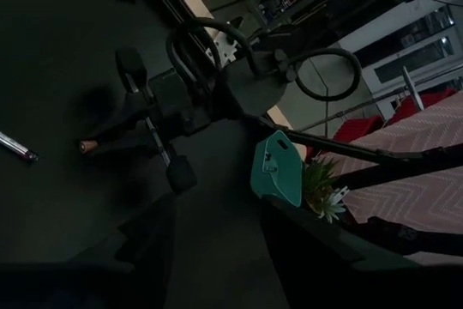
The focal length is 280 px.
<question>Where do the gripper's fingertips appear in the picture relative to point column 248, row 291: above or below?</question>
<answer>above</answer>
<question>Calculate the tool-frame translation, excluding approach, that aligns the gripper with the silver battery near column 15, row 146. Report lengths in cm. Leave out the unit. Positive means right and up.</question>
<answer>-19, -3</answer>
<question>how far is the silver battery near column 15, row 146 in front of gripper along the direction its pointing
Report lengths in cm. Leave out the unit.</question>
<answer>17</answer>
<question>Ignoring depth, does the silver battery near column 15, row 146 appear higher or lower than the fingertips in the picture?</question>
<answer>higher</answer>
